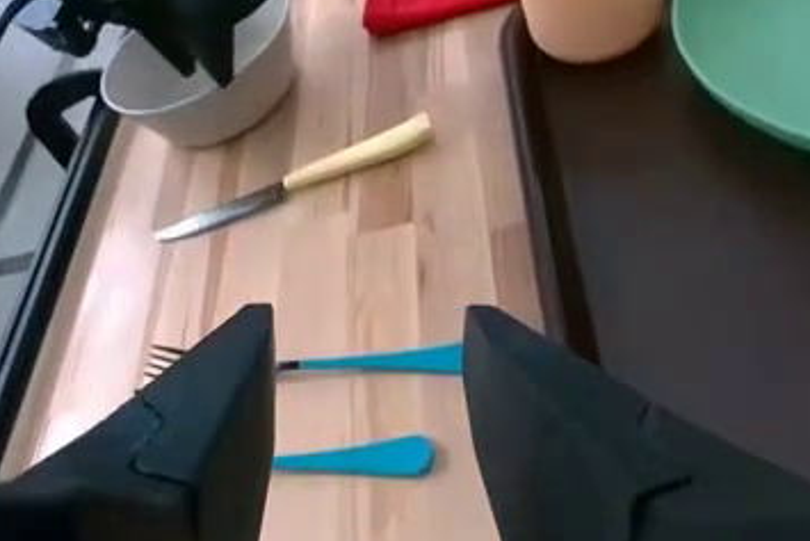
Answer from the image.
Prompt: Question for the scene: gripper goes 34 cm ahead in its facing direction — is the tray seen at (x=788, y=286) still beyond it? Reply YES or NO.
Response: NO

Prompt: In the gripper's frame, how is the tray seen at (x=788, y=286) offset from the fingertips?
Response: Right by 20.3 cm, down by 8.7 cm and forward by 20.5 cm

